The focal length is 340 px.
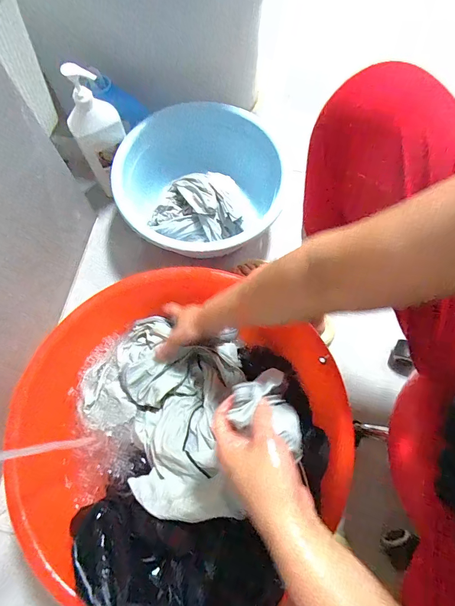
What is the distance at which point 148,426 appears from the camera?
22.05 inches

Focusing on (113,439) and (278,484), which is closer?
(278,484)

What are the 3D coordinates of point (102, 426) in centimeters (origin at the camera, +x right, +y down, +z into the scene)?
(-21.5, 21.3, 57.9)

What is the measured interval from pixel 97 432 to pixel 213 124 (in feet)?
2.137

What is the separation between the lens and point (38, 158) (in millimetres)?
567

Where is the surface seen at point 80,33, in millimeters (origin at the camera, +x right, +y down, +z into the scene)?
(-296, -544, 678)

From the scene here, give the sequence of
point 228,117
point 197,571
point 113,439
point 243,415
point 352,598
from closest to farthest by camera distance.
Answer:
point 352,598 < point 243,415 < point 197,571 < point 113,439 < point 228,117

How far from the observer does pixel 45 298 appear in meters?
0.676

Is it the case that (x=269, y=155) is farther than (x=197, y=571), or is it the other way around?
(x=269, y=155)

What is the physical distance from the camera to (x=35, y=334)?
2.176 ft

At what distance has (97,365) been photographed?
0.609m

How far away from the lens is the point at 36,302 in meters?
0.653

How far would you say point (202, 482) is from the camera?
42.6cm

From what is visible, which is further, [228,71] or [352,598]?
[228,71]

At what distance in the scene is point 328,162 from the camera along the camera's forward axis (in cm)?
37.0

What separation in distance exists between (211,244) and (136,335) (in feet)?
0.713

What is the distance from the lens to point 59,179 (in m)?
0.631

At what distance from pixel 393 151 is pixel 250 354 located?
15.75 inches

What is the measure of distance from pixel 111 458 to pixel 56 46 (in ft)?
2.693

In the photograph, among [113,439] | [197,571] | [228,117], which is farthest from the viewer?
[228,117]

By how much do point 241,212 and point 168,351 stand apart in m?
0.444

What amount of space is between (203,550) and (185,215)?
573 millimetres

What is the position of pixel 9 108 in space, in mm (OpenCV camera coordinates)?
(-320, -285, 494)
